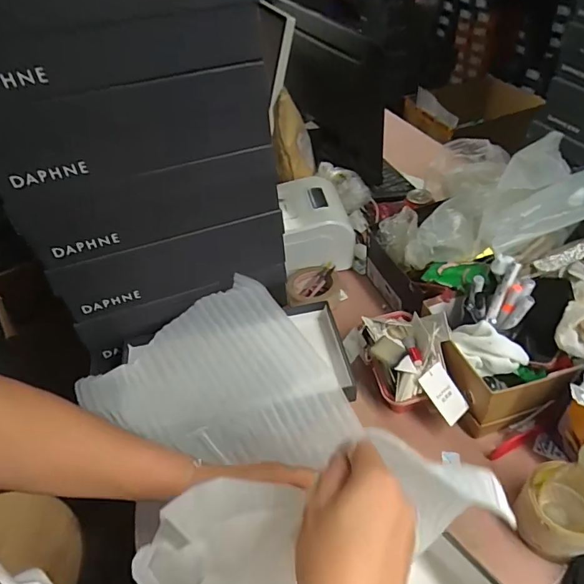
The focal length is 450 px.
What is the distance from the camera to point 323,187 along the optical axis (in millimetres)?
934

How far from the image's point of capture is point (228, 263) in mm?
640

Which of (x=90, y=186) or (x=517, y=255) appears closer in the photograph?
(x=90, y=186)

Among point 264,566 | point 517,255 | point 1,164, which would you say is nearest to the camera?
point 264,566

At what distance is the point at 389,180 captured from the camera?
3.661ft

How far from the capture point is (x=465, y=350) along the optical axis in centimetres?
65.0

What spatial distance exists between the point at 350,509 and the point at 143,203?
0.408 metres

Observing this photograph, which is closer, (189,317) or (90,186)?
(90,186)

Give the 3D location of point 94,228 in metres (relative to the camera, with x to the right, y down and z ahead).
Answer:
(-0.226, -0.073, 0.535)

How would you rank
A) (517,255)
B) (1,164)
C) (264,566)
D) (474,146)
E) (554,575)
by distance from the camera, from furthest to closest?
(474,146)
(517,255)
(554,575)
(1,164)
(264,566)

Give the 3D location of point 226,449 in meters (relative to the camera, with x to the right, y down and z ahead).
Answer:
(-0.073, 0.175, 0.515)

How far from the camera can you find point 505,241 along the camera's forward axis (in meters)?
0.658

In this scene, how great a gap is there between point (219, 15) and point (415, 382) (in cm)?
49.4

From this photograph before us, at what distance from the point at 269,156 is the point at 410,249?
12.66 inches

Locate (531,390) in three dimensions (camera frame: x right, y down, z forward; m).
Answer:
(0.313, 0.128, 0.577)

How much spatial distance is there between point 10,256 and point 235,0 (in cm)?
197.6

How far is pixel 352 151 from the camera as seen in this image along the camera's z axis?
1136mm

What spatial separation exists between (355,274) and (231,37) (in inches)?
21.79

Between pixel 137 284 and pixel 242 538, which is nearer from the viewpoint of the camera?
pixel 242 538

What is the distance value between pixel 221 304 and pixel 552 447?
504 mm

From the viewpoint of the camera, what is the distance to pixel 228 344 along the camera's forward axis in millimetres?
587

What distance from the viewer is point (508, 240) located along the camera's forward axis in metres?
0.662

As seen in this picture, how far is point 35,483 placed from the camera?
0.395 metres
